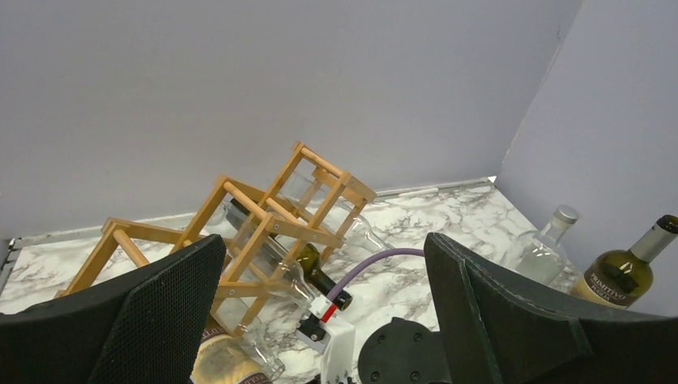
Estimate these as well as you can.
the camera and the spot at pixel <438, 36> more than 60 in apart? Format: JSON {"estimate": false}
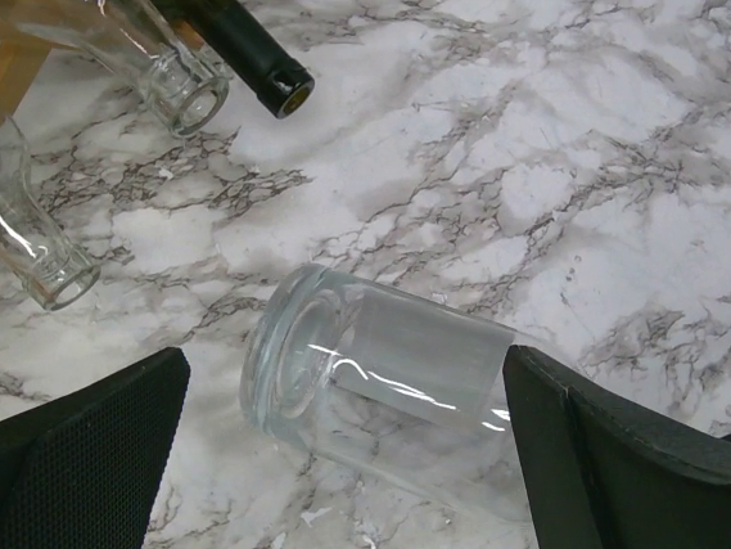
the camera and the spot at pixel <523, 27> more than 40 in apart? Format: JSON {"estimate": false}
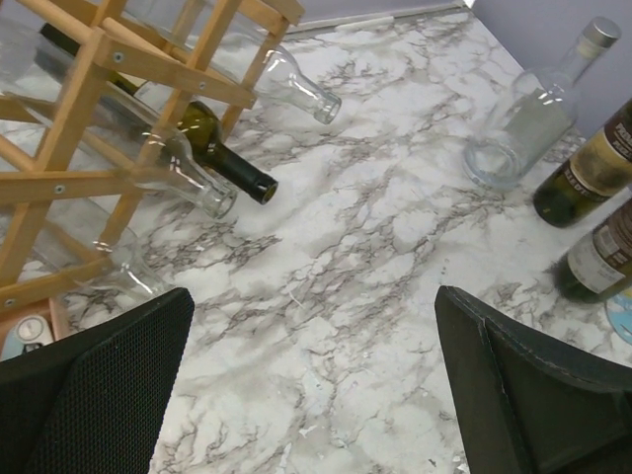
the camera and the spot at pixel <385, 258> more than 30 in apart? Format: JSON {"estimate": false}
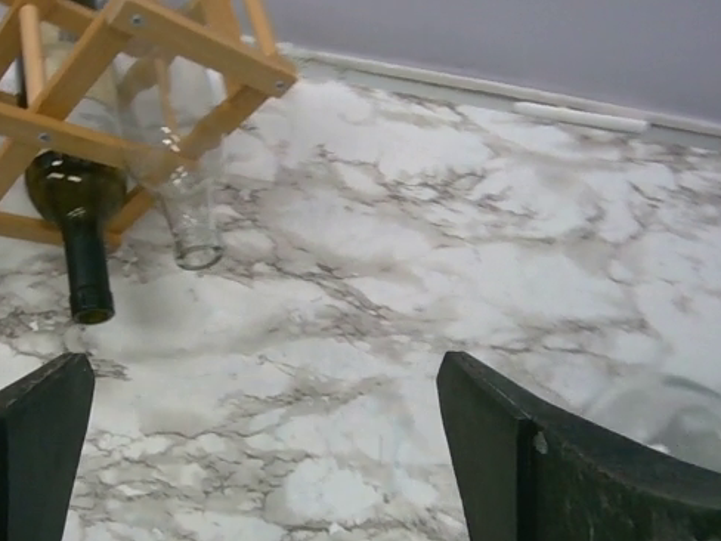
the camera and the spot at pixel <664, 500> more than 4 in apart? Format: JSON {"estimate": false}
